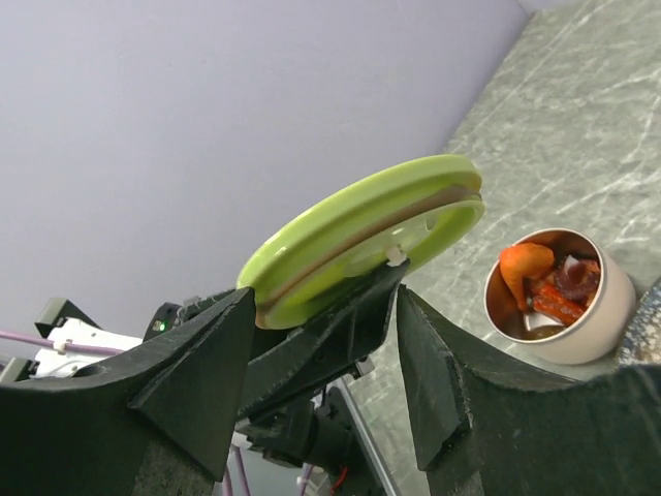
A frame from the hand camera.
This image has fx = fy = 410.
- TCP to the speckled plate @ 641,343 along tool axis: 7 centimetres
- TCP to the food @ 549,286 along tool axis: 14 centimetres
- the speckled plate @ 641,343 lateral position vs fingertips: right 25 centimetres
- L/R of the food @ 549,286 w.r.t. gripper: right
